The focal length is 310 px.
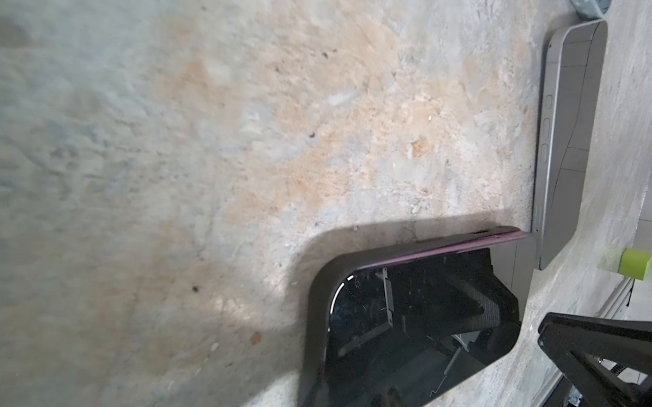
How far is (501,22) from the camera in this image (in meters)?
0.14

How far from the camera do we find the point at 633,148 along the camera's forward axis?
13.27 inches

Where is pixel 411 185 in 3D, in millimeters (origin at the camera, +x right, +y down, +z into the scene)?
(35, -6, 124)

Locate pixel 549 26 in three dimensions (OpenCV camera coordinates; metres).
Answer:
(0.125, -0.092, 0.167)

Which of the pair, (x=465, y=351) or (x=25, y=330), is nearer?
(x=25, y=330)

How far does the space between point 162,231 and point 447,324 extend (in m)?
0.12

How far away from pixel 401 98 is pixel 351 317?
0.243ft

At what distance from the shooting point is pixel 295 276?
0.10 meters

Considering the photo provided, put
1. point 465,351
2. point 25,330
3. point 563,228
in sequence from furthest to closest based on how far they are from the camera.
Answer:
point 563,228
point 465,351
point 25,330

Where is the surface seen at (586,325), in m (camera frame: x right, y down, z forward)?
(0.145, 0.064, 0.155)

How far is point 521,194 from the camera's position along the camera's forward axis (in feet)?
0.60

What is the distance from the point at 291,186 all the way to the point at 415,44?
0.07 metres

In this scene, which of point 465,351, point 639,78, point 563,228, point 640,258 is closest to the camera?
point 465,351

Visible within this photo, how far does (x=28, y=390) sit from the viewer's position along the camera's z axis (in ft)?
0.22

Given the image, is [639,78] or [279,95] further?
[639,78]

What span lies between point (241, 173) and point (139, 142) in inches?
0.89

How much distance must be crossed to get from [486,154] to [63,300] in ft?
0.54

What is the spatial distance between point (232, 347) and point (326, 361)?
0.03 metres

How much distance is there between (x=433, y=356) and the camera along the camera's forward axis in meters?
0.13

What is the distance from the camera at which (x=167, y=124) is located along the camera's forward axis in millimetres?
74

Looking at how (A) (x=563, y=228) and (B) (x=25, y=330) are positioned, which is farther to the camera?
(A) (x=563, y=228)

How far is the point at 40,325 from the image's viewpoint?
2.63 inches

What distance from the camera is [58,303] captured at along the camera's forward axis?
0.07 m
